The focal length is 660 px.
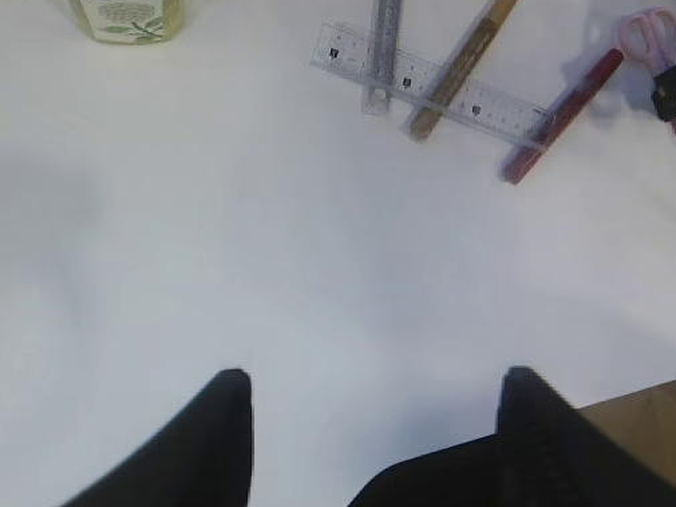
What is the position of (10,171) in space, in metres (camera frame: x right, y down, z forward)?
(-0.183, -0.046, 0.379)

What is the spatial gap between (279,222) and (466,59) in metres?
0.166

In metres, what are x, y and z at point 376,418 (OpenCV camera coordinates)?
(0.024, 0.102, 0.412)

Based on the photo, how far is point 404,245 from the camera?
0.424m

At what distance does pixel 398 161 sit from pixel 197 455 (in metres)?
0.355

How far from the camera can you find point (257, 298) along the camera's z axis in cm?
40.1

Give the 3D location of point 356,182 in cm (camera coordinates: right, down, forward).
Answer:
(1.2, -4.6, 42.0)

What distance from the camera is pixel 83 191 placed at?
38.6cm

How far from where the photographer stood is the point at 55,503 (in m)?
0.369

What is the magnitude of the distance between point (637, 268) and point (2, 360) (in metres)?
0.407

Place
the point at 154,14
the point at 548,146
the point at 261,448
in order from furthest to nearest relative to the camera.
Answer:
the point at 548,146 > the point at 261,448 > the point at 154,14

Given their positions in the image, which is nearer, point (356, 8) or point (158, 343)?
point (158, 343)

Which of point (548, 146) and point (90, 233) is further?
point (548, 146)

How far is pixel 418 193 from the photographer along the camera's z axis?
42.9 cm

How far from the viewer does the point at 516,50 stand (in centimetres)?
45.2

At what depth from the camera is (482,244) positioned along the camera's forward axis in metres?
0.435

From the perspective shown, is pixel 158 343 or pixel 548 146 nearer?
pixel 158 343

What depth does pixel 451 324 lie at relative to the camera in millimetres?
427

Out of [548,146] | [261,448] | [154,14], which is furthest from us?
[548,146]

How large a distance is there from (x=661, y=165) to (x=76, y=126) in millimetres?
394

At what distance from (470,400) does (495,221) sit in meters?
0.119

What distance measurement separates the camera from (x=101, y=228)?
0.386 metres

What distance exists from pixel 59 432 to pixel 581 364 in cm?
32.7
